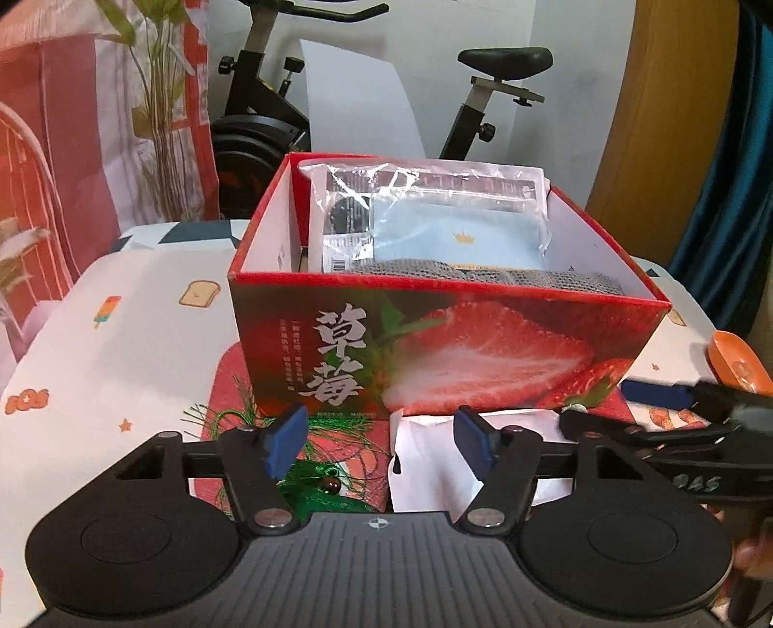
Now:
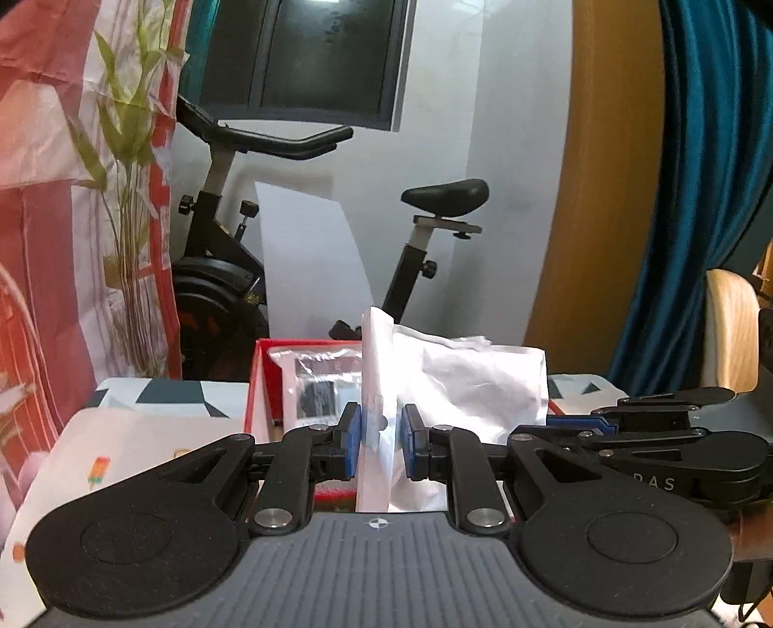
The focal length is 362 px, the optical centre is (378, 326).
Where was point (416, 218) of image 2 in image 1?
[473, 79]
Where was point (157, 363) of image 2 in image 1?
[191, 215]
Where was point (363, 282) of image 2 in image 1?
[416, 141]
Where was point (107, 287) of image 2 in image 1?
[136, 136]
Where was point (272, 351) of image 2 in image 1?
[302, 165]
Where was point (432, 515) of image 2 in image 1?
on the gripper
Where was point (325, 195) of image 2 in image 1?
[377, 55]
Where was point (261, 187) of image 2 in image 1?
[307, 44]
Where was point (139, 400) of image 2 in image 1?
[162, 241]
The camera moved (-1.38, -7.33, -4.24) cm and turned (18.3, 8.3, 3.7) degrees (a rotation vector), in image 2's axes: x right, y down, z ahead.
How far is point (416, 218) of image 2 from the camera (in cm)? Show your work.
In image 1: (473, 79)
Lens distortion: too large to triangulate
Depth by eye ≈ 96.4 cm
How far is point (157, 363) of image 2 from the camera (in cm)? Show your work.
In image 1: (191, 215)
Lens distortion: too large to triangulate
Depth by eye ≈ 67.9 cm
